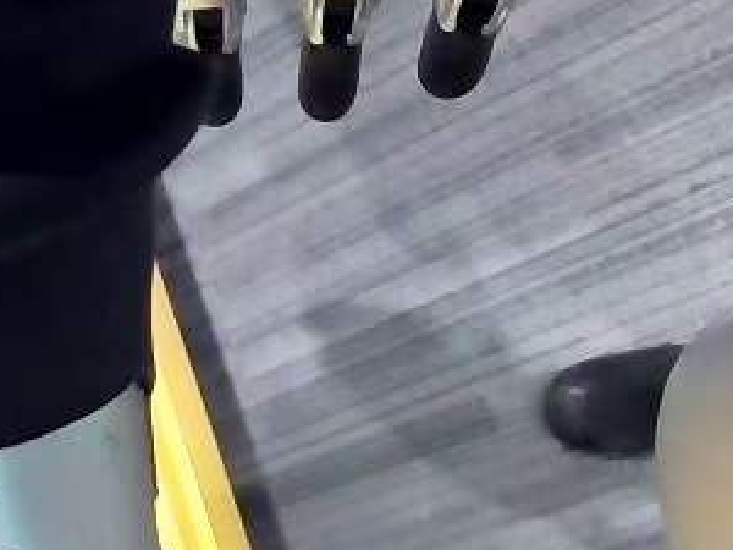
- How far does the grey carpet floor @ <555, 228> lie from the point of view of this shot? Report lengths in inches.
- Maybe 24.7 inches.
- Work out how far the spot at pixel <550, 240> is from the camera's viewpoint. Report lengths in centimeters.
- The camera is 62.5 centimeters from the spot at pixel <550, 240>.
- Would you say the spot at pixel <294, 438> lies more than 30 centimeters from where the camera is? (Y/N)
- Y
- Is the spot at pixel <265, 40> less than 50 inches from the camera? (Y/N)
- Y
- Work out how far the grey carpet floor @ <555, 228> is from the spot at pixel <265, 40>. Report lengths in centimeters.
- Looks like 31.5 centimeters.
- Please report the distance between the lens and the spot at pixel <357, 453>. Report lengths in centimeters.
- Roughly 62.2 centimeters from the viewpoint.
